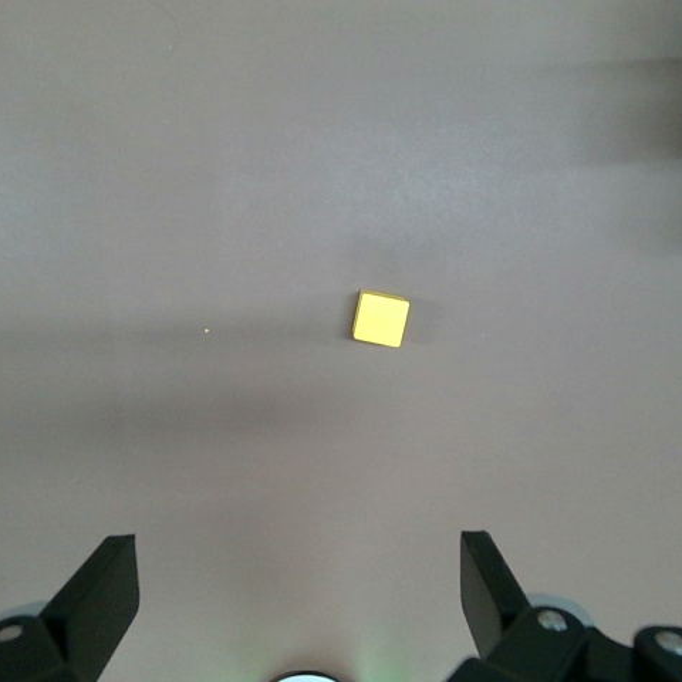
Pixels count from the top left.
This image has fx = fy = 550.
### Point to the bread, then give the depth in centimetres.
No bread in view.

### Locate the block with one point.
x=381, y=318

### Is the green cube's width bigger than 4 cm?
Not visible.

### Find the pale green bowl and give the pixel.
No pale green bowl visible.

